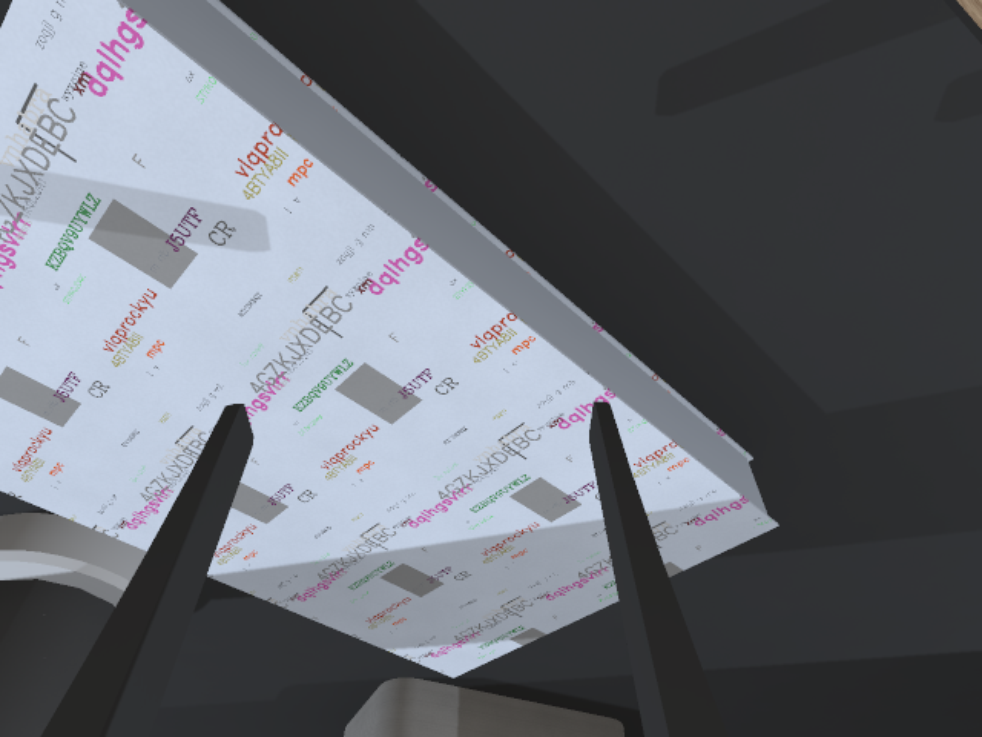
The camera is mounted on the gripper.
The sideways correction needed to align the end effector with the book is 2.6 cm to the left.
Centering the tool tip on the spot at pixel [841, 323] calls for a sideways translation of 12.0 cm to the right.
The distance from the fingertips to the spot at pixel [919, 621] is 31.9 cm.
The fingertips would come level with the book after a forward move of 4.9 cm.
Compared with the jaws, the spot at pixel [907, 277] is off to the right.
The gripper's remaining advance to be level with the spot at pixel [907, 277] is 7.5 cm.
